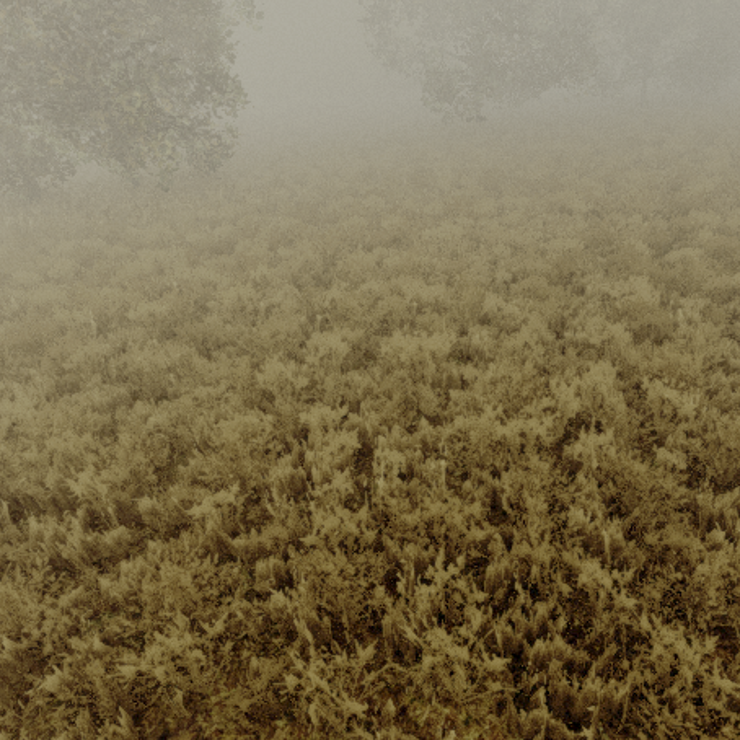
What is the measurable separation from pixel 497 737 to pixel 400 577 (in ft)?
3.82

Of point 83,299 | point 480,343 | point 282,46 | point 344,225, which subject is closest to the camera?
point 480,343

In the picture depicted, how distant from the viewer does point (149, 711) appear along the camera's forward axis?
3.46 meters

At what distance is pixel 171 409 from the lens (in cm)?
634

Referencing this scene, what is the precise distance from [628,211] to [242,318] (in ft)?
31.3

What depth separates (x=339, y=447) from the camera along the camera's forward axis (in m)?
5.09

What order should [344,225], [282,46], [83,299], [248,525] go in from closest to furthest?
1. [248,525]
2. [83,299]
3. [344,225]
4. [282,46]

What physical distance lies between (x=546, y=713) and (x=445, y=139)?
28.0m

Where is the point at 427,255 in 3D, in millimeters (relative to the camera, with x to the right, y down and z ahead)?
(1146, -2166, 9932)

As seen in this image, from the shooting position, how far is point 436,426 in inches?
230

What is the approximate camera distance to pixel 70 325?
8.73 m

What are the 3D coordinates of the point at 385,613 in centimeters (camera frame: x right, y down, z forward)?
(12, 164, 344)

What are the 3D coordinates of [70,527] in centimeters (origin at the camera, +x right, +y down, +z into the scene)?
(-238, 128, 444)

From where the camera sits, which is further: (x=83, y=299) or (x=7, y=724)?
(x=83, y=299)

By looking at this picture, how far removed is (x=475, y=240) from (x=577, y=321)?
16.9 feet

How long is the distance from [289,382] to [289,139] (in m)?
32.3

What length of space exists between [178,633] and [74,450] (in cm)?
280

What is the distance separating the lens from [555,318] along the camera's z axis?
720cm

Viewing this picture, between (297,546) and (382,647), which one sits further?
(297,546)

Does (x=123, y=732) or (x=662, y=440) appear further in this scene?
(x=662, y=440)

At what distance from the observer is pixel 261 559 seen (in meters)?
4.08

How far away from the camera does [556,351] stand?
6709 mm
